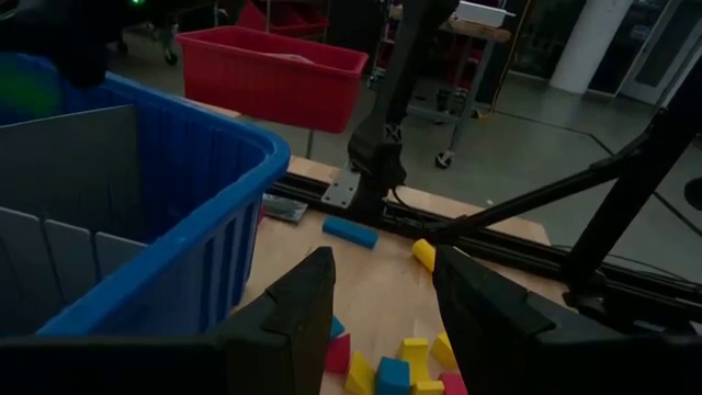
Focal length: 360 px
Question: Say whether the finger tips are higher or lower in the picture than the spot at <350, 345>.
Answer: higher

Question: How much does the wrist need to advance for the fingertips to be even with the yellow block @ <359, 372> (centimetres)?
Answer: 18.8

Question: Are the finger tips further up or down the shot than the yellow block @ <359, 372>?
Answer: up

